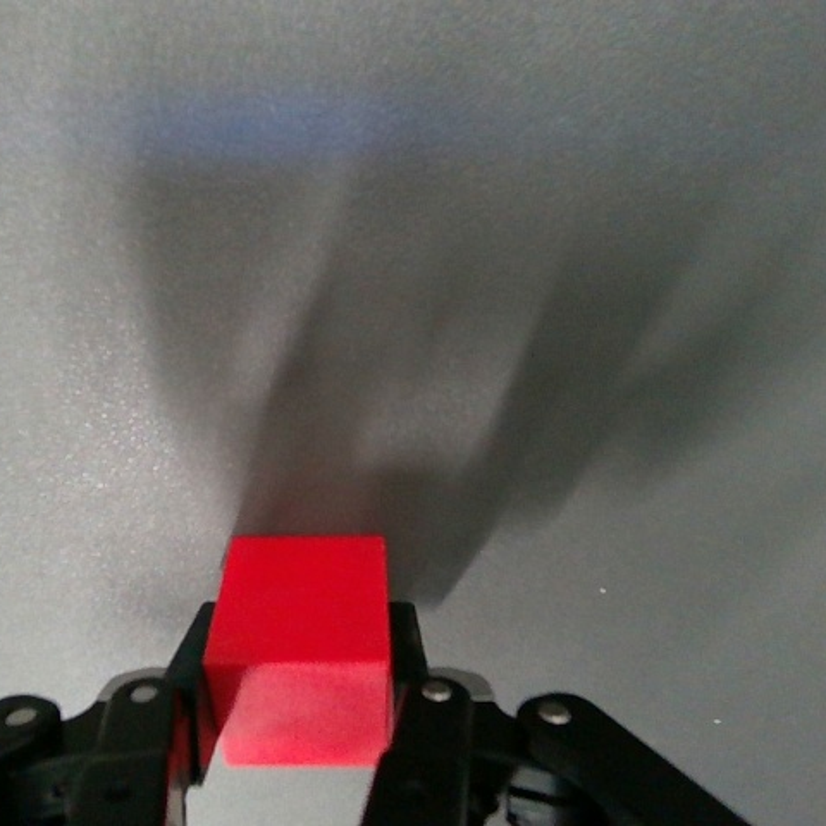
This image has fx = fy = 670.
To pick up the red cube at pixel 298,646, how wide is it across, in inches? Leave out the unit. 1.4
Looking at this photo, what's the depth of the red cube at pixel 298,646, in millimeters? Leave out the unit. 126
